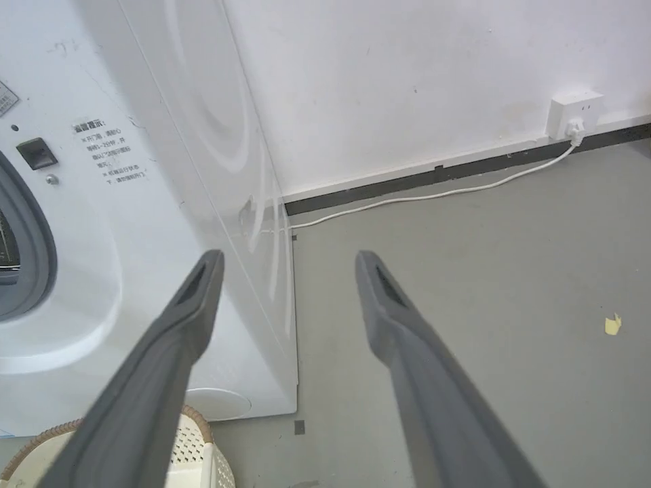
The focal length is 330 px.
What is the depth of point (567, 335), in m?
0.50
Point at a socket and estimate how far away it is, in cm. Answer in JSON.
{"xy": [572, 106], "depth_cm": 69.3}
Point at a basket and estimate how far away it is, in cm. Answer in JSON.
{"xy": [192, 444], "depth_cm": 46.9}
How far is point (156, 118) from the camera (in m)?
0.24
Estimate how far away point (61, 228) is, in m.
0.30
